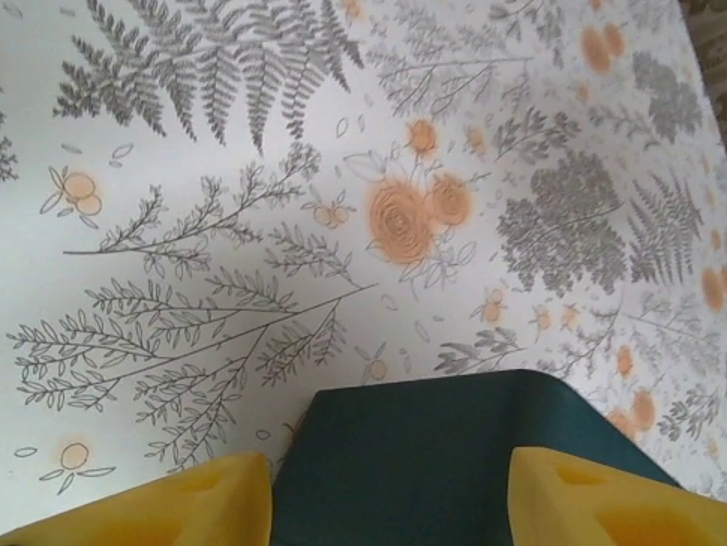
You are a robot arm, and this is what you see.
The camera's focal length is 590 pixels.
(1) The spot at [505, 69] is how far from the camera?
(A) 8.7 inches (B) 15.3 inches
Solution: B
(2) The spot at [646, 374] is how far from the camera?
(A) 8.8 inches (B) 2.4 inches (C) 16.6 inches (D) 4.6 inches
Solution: C
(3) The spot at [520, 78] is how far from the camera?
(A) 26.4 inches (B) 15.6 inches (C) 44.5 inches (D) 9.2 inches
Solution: B
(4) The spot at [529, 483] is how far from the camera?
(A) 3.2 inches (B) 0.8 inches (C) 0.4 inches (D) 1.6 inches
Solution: A
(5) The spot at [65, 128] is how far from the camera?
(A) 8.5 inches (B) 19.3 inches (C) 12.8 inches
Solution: A
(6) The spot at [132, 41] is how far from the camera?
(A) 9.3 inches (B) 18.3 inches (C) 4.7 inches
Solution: A
